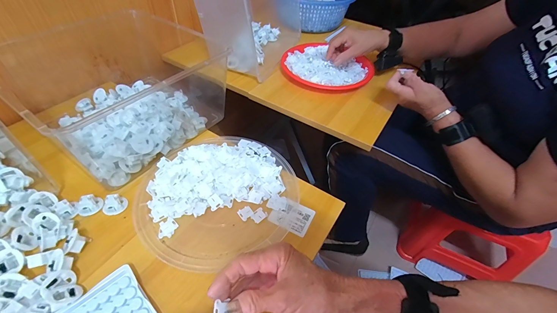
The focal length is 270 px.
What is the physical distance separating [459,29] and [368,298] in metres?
0.64

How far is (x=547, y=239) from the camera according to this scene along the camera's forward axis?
1.924 feet

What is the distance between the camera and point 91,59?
1.824 ft

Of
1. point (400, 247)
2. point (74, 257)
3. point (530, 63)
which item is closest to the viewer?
point (74, 257)

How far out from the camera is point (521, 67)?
1.468ft

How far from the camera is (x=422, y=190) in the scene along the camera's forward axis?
0.59 metres

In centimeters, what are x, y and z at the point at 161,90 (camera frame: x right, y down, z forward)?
(-23.9, -13.5, 54.8)

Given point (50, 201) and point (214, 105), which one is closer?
point (50, 201)

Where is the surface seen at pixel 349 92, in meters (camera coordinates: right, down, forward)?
(0.159, -0.145, 0.603)

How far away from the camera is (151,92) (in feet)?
1.76

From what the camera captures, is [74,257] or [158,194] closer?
[74,257]

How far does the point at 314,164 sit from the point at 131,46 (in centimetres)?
60.5

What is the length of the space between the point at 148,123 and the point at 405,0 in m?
0.99

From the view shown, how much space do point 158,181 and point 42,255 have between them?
0.15m

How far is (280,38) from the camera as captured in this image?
2.522ft

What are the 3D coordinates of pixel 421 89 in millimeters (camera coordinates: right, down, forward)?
(266, -125, 500)

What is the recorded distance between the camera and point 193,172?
421mm

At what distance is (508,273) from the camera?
2.185ft

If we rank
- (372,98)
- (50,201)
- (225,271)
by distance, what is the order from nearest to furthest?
(225,271) < (50,201) < (372,98)

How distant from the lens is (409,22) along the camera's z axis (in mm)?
1013

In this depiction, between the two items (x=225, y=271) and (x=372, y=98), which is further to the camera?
(x=372, y=98)

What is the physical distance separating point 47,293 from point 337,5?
842 millimetres

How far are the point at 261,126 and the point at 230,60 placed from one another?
0.44 metres
